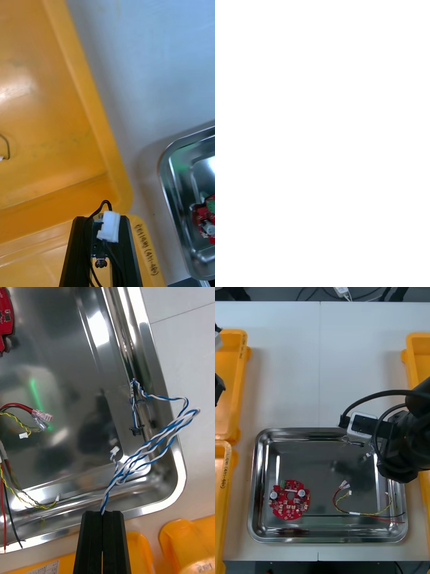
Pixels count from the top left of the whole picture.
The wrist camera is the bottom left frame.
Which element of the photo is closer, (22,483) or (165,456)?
(165,456)

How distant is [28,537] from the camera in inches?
8.03

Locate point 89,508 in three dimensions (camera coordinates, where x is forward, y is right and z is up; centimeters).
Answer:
(21.2, -1.7, -9.4)

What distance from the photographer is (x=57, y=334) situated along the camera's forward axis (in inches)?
7.51

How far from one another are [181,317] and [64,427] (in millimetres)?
178

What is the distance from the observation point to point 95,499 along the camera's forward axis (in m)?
0.219

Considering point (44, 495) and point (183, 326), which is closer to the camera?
point (183, 326)

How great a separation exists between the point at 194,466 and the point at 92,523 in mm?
170

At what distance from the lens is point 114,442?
8.33 inches

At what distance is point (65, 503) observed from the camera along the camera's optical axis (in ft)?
0.732

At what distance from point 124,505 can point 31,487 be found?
0.116 meters

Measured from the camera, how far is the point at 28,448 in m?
0.213

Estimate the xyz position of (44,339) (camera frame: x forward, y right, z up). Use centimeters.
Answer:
(19.2, -6.5, 9.9)

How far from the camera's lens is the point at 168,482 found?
0.202m

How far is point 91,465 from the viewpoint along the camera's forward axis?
217 millimetres

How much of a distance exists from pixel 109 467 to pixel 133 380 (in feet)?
0.348
